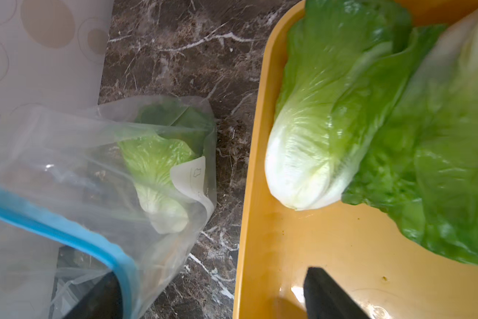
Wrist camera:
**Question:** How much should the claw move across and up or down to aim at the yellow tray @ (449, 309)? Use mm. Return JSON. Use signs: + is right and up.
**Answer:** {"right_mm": 201, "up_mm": -125}

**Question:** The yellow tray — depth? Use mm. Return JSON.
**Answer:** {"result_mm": 209}

